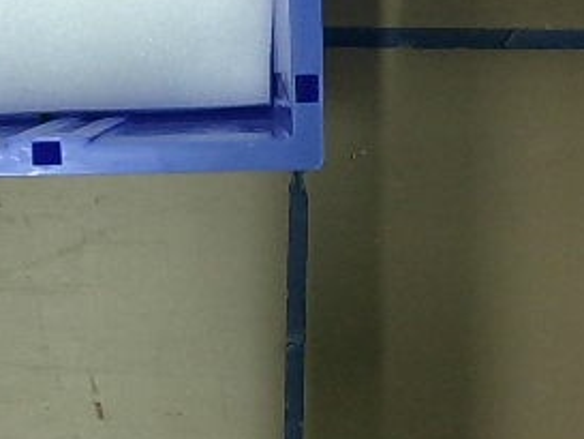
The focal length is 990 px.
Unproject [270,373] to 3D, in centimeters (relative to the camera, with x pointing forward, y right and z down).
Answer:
(51.5, -1.1, 8.0)

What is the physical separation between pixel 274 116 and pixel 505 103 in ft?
0.415

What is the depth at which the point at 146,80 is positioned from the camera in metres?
0.456

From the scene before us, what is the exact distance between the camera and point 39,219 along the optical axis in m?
0.497

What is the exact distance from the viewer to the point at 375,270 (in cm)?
50.9

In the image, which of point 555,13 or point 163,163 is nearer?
point 163,163

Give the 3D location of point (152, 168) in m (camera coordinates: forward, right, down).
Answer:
(0.357, -0.050, -0.019)

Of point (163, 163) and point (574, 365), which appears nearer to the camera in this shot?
point (163, 163)

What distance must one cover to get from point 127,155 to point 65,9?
5.00 inches

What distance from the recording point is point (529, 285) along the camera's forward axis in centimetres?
51.5

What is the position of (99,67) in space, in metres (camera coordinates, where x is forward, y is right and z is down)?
(0.454, -0.089, -0.070)

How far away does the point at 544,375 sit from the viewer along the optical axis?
1.713 feet

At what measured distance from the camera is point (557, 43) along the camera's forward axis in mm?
496

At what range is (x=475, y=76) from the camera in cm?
49.7

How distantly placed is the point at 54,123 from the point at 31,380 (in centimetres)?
14.8

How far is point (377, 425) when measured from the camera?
52.2cm

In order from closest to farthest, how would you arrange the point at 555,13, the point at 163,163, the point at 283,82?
1. the point at 163,163
2. the point at 283,82
3. the point at 555,13

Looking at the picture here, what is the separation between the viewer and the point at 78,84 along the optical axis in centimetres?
45.5

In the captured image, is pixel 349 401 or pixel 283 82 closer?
pixel 283 82

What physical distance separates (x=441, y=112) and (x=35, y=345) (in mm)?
239

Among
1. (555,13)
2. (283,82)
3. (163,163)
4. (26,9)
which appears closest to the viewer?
(163,163)
